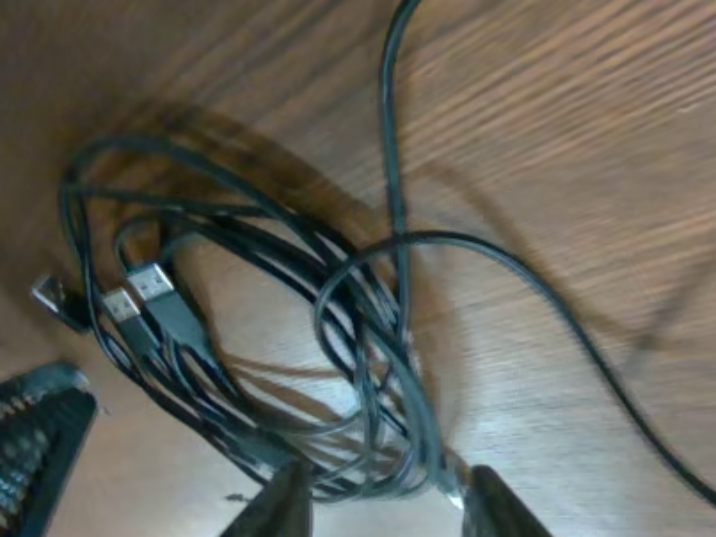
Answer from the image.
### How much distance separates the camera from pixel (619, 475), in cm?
about 17.3 cm

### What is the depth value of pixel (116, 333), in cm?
about 26.9 cm

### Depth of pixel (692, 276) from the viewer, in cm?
about 12.9 cm

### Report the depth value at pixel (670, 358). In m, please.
about 0.143 m

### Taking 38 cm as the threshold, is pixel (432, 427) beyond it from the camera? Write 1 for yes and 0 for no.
0

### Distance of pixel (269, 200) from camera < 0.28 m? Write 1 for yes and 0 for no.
1

